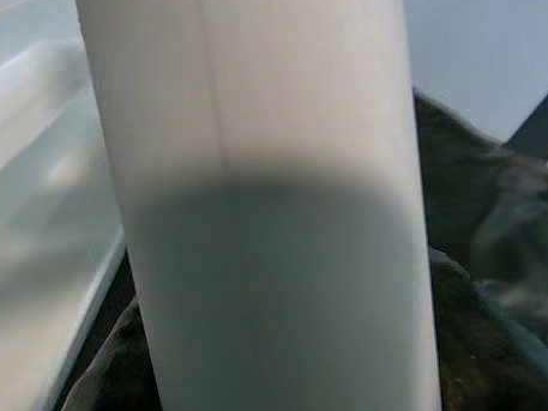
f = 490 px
Depth estimate for the surface at x=145, y=373, please. Use cm.

6.0 cm.

i need the depth for the surface at x=244, y=143
Use cm.

5.4 cm.

Estimate how far from the lens the surface at x=462, y=328 is. Use cm.

6.2 cm.

Estimate the camera's range to the surface at x=184, y=219. Use cm.

5.6 cm.

Quick one: depth of the surface at x=384, y=360 (cm)?

5.6 cm.

